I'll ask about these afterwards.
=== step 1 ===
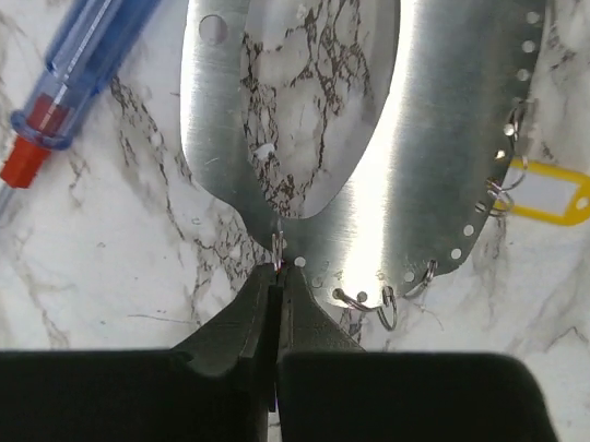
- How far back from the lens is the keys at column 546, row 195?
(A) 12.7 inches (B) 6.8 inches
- B
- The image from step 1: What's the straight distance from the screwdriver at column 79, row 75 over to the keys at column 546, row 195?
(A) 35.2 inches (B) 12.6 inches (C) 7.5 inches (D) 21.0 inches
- C
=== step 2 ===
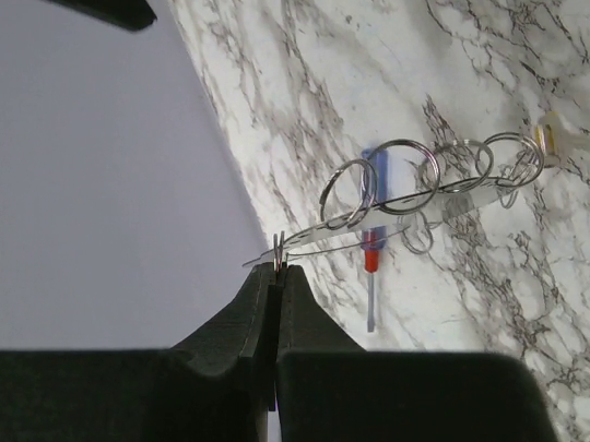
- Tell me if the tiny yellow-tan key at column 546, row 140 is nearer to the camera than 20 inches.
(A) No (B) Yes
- B
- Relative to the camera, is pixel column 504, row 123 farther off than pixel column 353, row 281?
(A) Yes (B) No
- B
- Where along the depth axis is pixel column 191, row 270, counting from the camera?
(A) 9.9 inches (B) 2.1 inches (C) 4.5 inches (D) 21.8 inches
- D
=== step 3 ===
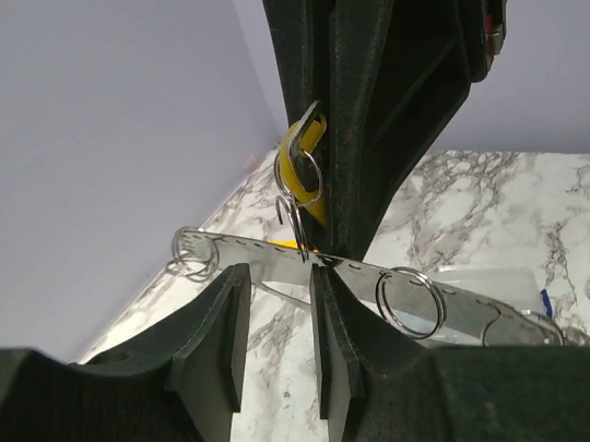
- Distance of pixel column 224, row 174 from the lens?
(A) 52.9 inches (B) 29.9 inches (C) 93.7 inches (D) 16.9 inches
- B
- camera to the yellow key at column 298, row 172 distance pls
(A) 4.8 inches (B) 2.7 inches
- A
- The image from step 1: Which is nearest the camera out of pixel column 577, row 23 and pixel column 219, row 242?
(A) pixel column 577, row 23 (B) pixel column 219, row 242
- A
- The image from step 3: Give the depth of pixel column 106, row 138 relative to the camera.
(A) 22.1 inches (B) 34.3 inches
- A
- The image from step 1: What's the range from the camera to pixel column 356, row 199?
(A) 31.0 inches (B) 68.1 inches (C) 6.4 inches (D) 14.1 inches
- C
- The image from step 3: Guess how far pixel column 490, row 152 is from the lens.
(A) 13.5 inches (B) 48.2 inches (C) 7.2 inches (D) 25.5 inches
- D
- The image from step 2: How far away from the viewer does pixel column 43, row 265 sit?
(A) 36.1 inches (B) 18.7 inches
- B
